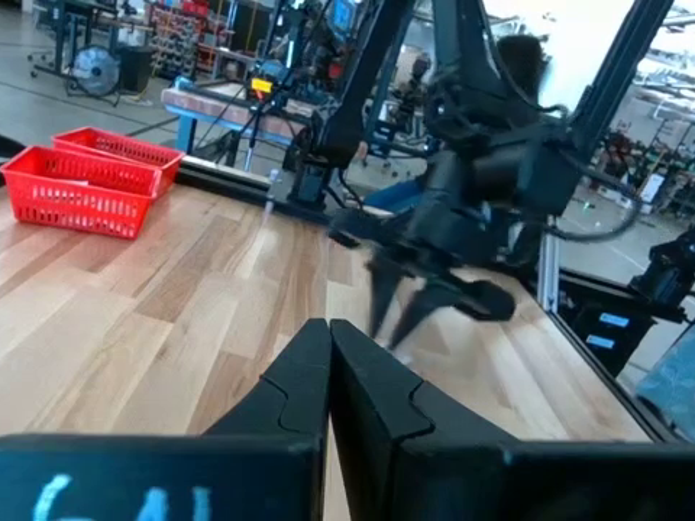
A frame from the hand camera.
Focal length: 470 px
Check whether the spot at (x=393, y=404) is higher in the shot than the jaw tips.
No.
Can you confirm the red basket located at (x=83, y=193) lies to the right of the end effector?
No.
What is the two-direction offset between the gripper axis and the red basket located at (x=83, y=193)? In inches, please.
8.9 in left, 1.5 in down.
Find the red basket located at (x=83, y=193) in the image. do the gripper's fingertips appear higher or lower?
Lower.
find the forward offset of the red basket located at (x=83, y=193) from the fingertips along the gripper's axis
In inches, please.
15.0 in.
